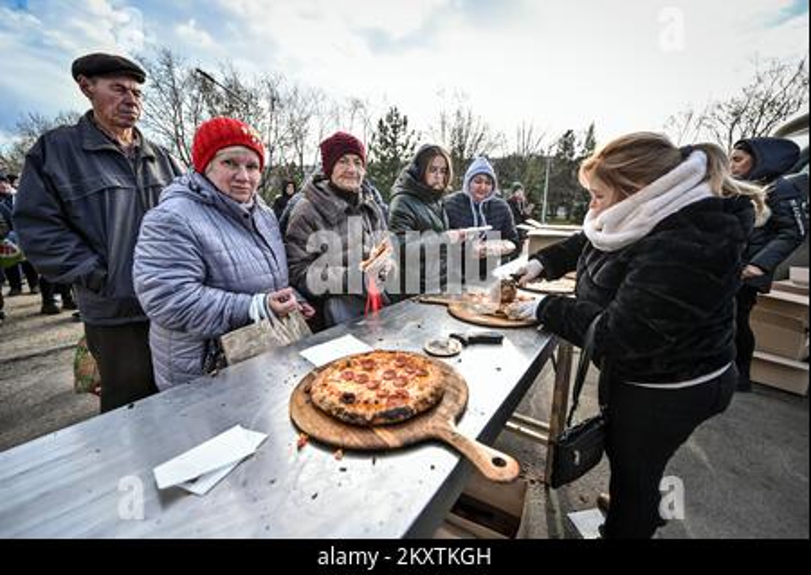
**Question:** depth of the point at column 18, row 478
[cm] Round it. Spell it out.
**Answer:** eighty-three centimetres

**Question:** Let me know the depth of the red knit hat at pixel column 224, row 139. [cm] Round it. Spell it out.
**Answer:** one hundred thirty-six centimetres

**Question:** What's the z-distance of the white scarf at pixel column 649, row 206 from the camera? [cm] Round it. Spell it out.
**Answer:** one hundred six centimetres

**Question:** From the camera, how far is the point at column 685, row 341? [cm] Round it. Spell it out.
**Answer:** one hundred nine centimetres

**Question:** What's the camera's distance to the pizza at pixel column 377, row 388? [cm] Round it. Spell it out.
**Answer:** one hundred seven centimetres

